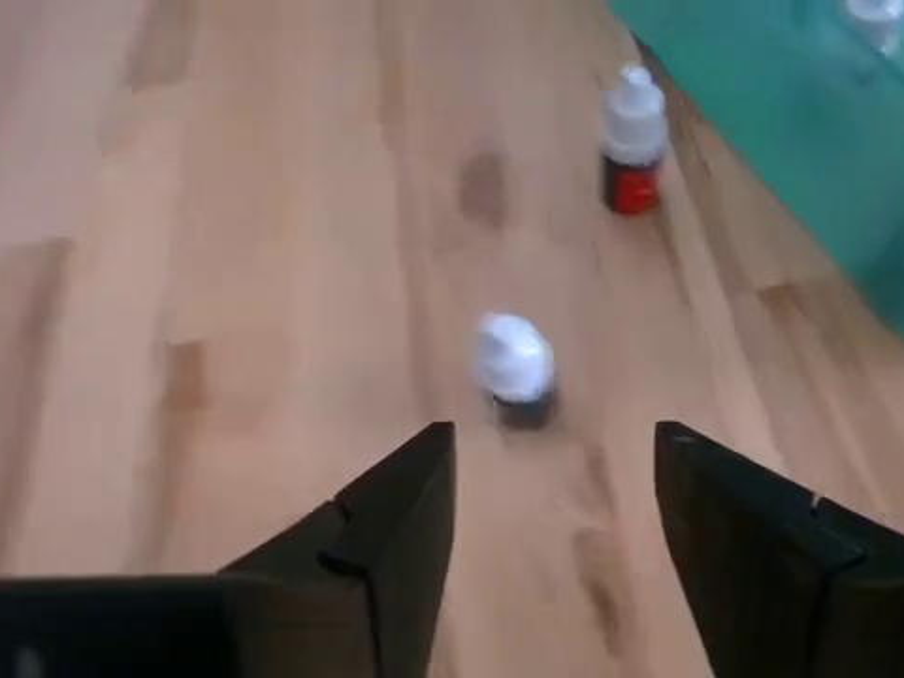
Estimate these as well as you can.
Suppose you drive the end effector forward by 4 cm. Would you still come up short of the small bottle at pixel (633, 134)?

Yes.

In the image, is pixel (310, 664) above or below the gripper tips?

Below.

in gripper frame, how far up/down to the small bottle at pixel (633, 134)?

Up 5.0 cm.

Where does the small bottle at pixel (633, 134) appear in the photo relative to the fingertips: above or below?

Above.

